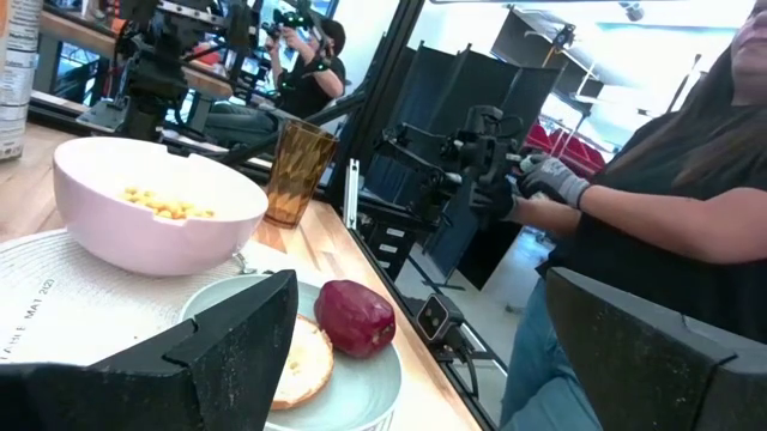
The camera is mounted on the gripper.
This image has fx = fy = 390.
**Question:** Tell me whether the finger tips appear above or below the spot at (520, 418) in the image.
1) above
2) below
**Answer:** 1)

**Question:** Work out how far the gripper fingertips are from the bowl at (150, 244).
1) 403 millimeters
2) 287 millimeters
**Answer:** 2)

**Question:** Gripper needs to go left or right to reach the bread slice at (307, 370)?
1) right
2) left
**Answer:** 2)

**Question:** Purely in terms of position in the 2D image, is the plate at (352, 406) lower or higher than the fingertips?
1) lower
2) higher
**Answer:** 1)

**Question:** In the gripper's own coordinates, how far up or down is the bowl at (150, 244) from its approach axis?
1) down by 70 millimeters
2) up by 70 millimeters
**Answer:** 1)

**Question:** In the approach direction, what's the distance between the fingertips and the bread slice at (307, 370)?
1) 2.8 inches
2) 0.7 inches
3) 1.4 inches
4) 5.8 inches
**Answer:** 4)

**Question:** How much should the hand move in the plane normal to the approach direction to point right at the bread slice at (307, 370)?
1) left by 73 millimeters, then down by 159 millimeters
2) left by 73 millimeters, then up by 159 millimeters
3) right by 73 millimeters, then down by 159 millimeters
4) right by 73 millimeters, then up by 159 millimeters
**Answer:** 1)

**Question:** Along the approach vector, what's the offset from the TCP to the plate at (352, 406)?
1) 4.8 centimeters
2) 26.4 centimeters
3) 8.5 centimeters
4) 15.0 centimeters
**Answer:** 4)

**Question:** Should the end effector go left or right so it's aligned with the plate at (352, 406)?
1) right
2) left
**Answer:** 2)

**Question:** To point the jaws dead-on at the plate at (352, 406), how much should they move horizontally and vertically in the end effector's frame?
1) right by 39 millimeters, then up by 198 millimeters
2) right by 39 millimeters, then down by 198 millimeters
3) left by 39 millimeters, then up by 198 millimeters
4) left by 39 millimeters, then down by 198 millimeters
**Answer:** 4)

